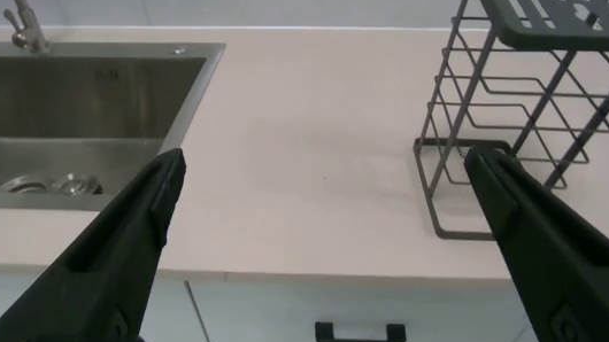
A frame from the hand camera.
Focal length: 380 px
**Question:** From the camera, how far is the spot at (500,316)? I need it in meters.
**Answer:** 0.399 m

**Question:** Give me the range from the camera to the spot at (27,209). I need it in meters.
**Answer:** 0.397 m

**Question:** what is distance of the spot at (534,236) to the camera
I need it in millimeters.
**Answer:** 93 mm

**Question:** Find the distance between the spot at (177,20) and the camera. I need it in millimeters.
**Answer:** 761 mm

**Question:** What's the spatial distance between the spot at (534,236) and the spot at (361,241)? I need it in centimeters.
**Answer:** 28.2 cm

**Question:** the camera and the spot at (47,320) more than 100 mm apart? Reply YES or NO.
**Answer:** NO

